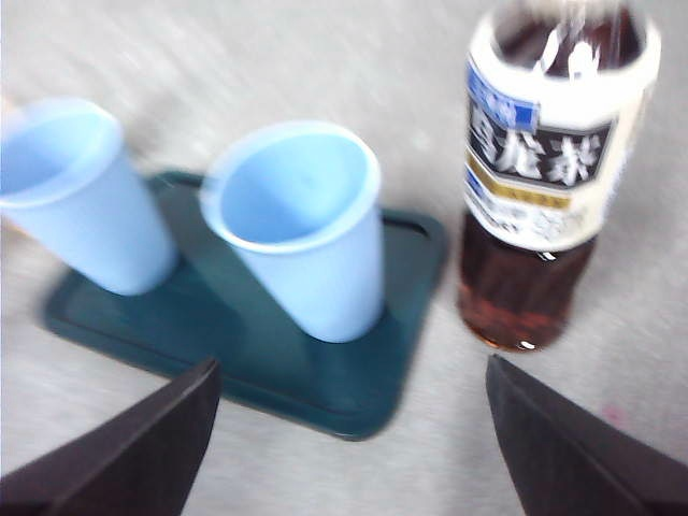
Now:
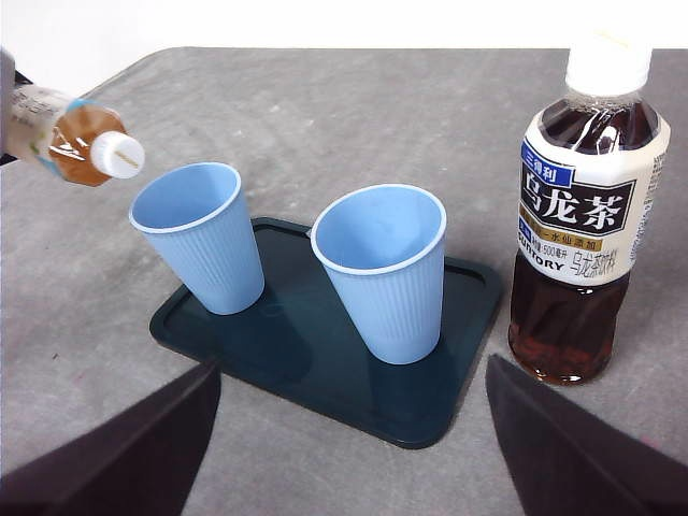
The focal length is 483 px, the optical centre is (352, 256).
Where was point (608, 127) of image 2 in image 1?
[582, 44]
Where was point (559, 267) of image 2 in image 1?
[517, 230]
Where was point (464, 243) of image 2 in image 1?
[403, 191]
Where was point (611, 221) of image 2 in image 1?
[584, 175]
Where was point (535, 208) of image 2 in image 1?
[488, 157]
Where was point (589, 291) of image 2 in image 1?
[553, 257]
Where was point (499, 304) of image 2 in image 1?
[445, 261]
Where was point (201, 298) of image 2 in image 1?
[96, 278]
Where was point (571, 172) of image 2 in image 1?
[534, 112]
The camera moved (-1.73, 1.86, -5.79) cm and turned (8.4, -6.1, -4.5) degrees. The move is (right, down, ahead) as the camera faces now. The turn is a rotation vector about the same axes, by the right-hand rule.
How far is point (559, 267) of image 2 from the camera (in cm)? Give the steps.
In image 1: (517, 230)
Lens distortion: small
With the camera's turn undone = (517, 230) rotated by (-8.4, 6.1, 4.5) degrees = (577, 317)
Shift in y = 317 - 267 = 50 px
Pixels from centre = 317 - 256 = 61 px
Depth = (focal length * move down - pixels from centre * move ahead) / shift = (483 * 1.86 - 61 * (-5.79)) / 50 = (898.38 - (-353.19)) / 50 = 1251.57 / 50 = 25.0 cm
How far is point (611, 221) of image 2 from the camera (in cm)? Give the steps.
In image 1: (584, 175)
Lens distortion: small
With the camera's turn undone = (584, 175) rotated by (-8.4, 6.1, 4.5) degrees = (651, 265)
Shift in y = 265 - 221 = 44 px
Pixels from centre = 265 - 256 = 9 px
Depth = (focal length * move down - pixels from centre * move ahead) / shift = (483 * 1.86 - 9 * (-5.79)) / 44 = (898.38 - (-52.11)) / 44 = 950.49 / 44 = 21.6 cm
